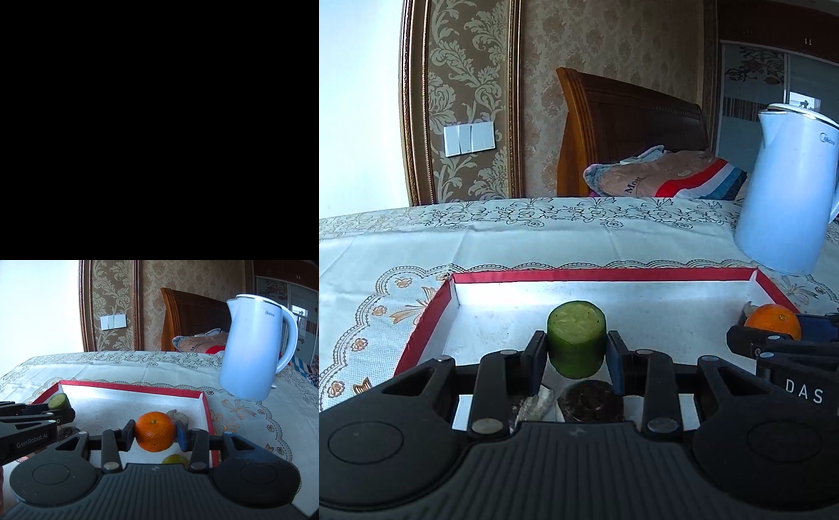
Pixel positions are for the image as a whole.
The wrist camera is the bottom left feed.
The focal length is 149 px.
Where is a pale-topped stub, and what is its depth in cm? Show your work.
Pixel: (178, 416)
Edge pixels: (167, 411), (188, 423)
Span in pixels = √((188 - 167)² + (423 - 411)²) = 24 px
True span ≈ 3.4 cm
Depth = focal length · true span / span in pixels = 149 · 3.4 / 24 = 21.1 cm
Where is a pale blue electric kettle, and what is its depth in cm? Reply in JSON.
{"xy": [253, 348], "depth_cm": 25.7}
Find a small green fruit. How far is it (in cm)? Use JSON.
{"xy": [175, 459], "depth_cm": 14.7}
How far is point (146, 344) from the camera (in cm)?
116.2
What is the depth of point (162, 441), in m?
0.12
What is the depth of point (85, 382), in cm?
29.0
